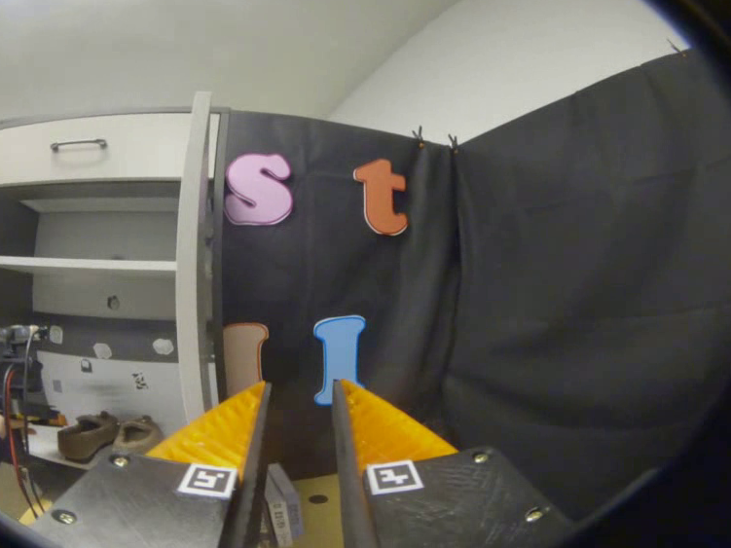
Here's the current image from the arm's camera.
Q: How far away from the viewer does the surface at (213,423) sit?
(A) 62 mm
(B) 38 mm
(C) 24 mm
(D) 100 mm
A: D
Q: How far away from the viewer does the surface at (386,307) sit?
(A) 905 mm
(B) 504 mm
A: A
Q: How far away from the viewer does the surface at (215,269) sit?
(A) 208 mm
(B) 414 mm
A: B
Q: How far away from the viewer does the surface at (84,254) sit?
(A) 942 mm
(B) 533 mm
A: B
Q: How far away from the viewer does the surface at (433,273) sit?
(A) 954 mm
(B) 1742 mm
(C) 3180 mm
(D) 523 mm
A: A
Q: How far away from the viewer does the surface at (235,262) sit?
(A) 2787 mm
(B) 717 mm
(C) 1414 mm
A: B
